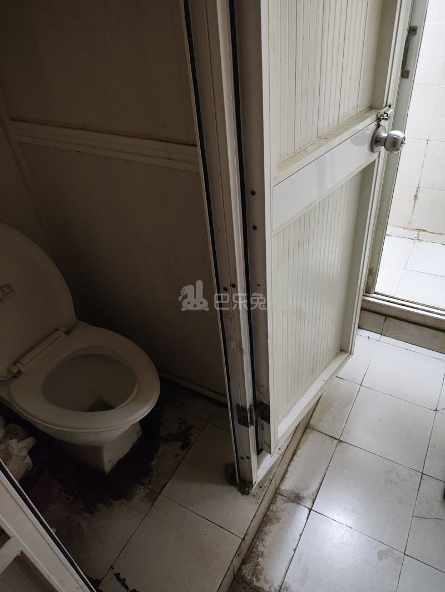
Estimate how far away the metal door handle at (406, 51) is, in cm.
137.1
